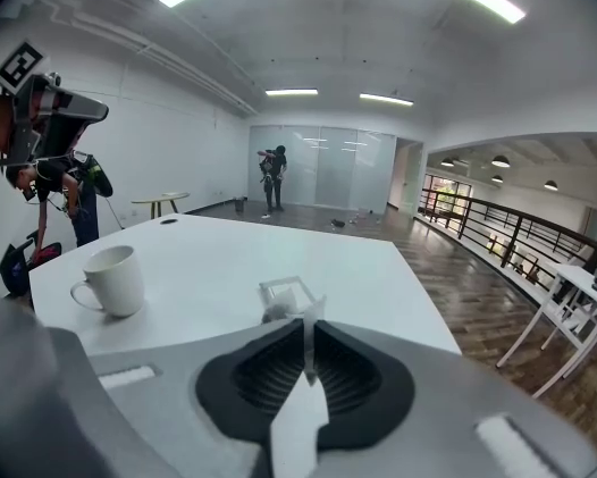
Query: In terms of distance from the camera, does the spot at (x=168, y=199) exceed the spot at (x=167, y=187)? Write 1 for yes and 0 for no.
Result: 0
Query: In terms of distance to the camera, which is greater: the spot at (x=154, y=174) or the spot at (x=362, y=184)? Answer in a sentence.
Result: Between the spot at (x=154, y=174) and the spot at (x=362, y=184), the one lying at greater depth is the spot at (x=362, y=184).
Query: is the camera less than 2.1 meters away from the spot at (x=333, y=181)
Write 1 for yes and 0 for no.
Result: 0
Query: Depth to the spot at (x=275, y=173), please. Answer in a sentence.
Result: Seen from the camera, the spot at (x=275, y=173) lies at a depth of 3.58 meters.
